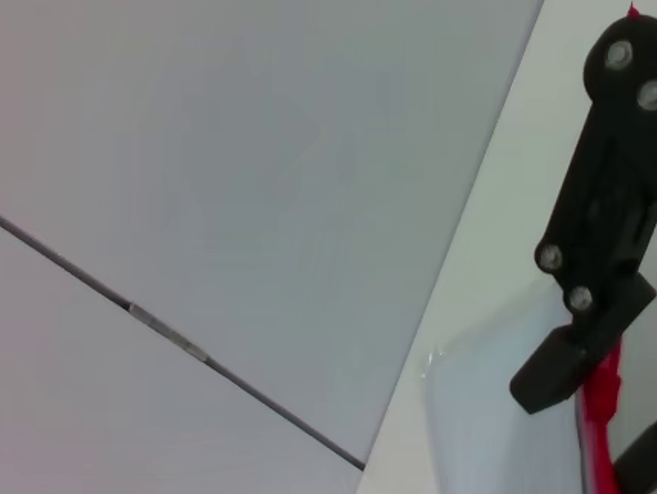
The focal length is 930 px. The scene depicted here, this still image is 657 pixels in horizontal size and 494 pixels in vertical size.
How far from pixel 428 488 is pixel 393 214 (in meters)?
0.142

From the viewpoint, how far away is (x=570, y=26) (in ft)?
1.871

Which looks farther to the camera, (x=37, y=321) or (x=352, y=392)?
(x=352, y=392)

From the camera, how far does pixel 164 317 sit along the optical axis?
1.309ft

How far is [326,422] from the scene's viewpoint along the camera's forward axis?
0.462 m

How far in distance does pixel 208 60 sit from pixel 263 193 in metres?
0.066

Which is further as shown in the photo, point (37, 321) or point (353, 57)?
point (353, 57)

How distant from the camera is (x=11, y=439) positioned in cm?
35.4

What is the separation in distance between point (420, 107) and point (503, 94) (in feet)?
0.269

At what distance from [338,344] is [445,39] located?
0.625 ft

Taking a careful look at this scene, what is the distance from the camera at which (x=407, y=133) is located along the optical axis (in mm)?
506

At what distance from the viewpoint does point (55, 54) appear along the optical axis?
366mm

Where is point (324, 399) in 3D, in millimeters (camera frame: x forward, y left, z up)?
(462, 2, -75)

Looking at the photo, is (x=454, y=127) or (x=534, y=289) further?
(x=454, y=127)

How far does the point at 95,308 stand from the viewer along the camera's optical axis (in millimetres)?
378

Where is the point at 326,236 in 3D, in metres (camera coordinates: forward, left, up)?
(0.463, 0.001, 0.005)

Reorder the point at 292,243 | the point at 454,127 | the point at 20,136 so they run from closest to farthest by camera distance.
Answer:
the point at 20,136
the point at 292,243
the point at 454,127

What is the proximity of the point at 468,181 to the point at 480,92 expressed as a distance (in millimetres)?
56

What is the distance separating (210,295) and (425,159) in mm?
163

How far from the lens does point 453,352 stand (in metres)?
0.475

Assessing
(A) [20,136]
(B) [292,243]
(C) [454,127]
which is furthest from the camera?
(C) [454,127]

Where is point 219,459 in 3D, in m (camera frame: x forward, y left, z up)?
(0.418, 0.048, -0.094)

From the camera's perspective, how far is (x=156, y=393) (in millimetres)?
396
